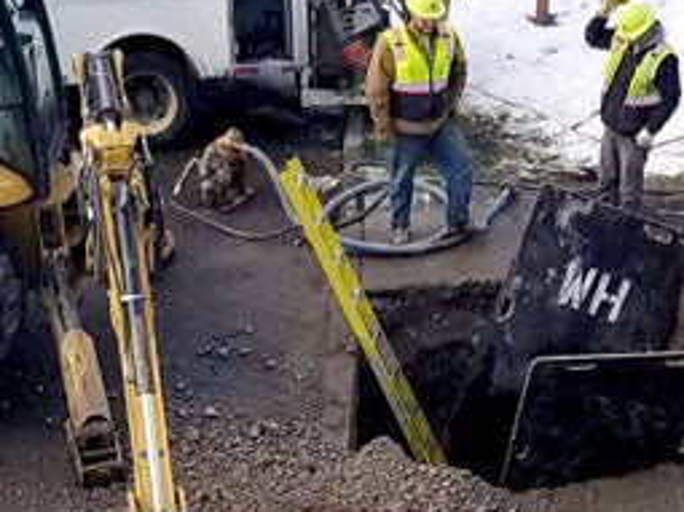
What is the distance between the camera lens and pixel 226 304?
10.1 m

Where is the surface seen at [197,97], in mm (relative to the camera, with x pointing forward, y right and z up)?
(12505, -899, 979)

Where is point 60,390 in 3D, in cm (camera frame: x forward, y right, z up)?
(913, -128, -61)

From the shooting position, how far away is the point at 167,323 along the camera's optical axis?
32.4 feet

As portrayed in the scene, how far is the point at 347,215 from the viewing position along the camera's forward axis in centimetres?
1107

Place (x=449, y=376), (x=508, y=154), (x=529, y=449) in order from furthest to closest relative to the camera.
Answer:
(x=508, y=154), (x=449, y=376), (x=529, y=449)

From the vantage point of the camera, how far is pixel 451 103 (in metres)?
10.5

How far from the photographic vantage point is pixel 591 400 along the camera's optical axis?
8100 mm

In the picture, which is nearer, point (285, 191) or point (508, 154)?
point (285, 191)

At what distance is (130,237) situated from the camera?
7975 mm

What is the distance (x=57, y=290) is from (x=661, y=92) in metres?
3.39

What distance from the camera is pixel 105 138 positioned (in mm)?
8095

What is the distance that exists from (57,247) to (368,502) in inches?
74.5

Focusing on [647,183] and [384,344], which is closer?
[384,344]

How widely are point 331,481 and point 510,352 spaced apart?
4.47ft

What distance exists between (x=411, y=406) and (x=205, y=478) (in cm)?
109

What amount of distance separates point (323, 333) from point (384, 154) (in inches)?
71.2

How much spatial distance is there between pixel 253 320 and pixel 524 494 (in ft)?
7.21

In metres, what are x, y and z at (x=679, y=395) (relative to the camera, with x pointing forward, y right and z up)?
(8.09, 1.34, -0.56)

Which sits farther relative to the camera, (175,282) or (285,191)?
(175,282)

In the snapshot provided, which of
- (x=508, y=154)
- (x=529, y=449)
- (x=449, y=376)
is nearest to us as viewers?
(x=529, y=449)

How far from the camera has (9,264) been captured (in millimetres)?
8534

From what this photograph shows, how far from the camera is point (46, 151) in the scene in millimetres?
8848
